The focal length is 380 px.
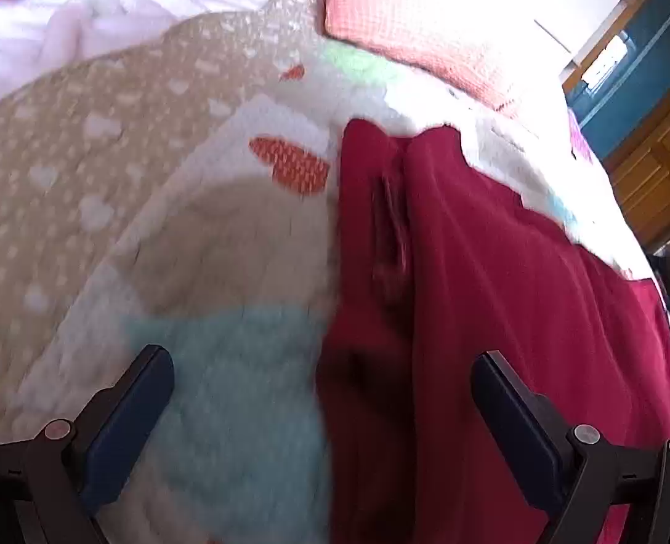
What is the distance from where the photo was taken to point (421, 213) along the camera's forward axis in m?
0.147

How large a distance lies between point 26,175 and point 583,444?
186 millimetres

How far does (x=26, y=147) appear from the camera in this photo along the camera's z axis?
10.5 cm

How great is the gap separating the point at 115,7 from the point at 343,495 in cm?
33.6

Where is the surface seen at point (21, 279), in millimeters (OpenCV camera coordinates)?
(-96, 3, 87)

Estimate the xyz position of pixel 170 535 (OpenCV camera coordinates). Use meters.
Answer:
(-0.041, 0.069, 0.074)

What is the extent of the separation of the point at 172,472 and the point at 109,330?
4.6 cm

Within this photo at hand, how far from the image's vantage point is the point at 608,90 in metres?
2.174

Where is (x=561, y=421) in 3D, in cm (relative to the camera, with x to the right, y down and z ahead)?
(5.5, 3.6, 7.5)

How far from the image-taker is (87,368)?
0.291 ft

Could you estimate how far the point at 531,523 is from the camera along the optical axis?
0.320 feet

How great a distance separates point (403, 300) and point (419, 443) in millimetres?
50

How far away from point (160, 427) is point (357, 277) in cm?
8.7

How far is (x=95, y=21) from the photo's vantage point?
185 mm

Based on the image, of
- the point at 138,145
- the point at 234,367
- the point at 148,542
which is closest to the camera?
the point at 148,542

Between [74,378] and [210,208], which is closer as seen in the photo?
[74,378]

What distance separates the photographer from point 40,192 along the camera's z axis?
103mm

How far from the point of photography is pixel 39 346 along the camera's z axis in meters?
0.083

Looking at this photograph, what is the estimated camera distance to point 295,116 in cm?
21.4

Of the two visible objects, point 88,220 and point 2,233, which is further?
point 88,220

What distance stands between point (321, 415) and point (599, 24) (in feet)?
7.385

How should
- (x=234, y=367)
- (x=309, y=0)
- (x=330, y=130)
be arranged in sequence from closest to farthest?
1. (x=234, y=367)
2. (x=330, y=130)
3. (x=309, y=0)

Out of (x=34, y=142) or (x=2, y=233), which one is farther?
(x=34, y=142)
